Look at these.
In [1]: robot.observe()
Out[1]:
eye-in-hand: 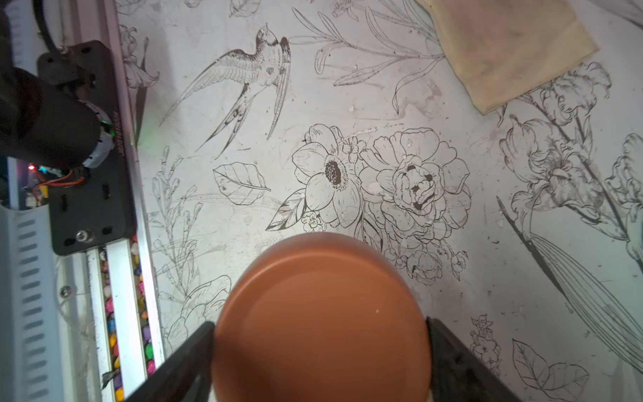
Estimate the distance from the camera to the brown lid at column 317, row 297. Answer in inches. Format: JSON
{"result_in": 3.3}
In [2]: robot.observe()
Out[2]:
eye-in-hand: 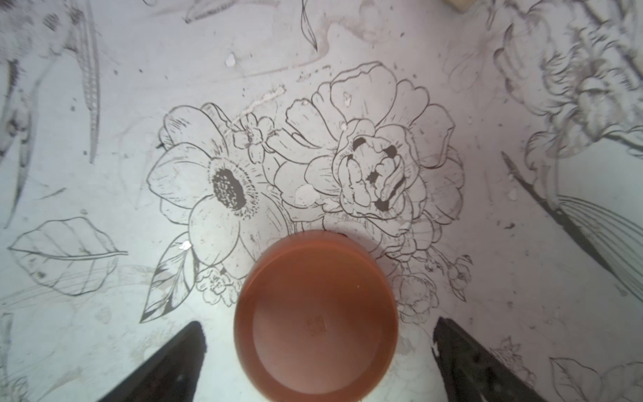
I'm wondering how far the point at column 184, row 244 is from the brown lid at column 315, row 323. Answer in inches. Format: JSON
{"result_in": 3.2}
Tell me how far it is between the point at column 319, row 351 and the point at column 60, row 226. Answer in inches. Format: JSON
{"result_in": 5.9}
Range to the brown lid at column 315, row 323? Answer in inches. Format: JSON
{"result_in": 4.6}
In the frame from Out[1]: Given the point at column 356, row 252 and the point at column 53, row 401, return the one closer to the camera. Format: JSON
{"result": "point at column 356, row 252"}
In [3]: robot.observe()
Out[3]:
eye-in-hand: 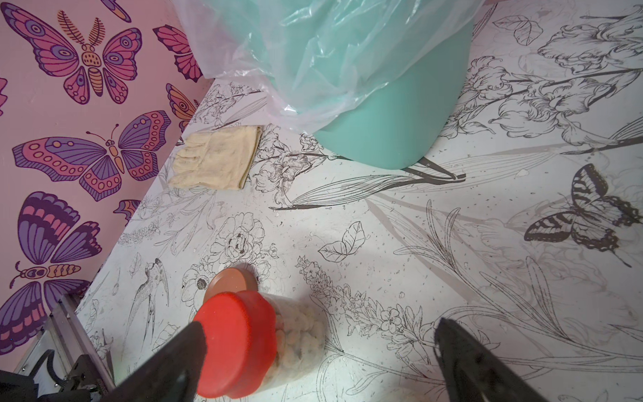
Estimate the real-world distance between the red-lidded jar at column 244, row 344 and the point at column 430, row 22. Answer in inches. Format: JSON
{"result_in": 9.1}
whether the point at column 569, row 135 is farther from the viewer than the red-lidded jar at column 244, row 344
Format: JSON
{"result": true}
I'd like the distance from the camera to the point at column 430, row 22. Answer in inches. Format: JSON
{"result_in": 5.7}
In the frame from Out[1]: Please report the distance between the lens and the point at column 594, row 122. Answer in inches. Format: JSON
{"result_in": 9.4}
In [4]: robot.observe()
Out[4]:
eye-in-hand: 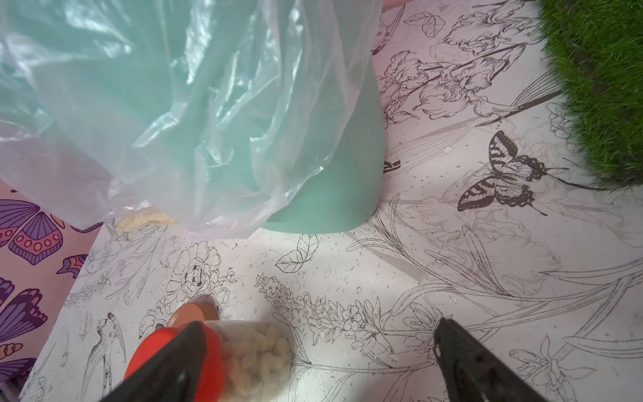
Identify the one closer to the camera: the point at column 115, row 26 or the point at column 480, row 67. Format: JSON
{"result": "point at column 115, row 26"}
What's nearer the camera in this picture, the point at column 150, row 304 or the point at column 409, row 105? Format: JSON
{"result": "point at column 409, row 105"}
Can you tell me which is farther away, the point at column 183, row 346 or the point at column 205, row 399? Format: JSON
{"result": "point at column 205, row 399"}
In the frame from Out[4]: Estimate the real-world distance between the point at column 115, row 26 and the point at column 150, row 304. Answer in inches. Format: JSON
{"result_in": 17.0}
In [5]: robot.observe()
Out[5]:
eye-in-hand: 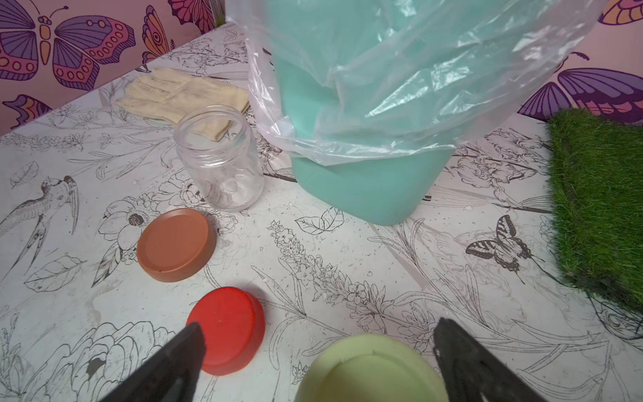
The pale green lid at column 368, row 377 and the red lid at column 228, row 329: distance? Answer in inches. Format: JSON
{"result_in": 5.9}
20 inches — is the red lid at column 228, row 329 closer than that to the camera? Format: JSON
{"result": true}
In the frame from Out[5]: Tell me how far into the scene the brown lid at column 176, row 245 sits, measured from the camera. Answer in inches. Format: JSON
{"result_in": 10.8}
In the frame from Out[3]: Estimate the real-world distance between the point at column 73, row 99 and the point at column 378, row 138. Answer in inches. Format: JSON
{"result_in": 25.8}
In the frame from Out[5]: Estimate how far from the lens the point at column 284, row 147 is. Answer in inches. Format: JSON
{"result_in": 9.0}
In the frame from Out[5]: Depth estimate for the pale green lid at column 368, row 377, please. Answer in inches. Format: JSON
{"result_in": 4.7}
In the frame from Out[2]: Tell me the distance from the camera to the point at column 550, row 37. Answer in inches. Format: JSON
{"result_in": 5.5}
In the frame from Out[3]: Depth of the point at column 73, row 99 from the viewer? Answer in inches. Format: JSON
{"result_in": 19.8}
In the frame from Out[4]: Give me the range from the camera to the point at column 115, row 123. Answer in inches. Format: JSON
{"result_in": 3.2}
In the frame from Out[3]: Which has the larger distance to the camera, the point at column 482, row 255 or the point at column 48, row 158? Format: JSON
{"result": "point at column 48, row 158"}
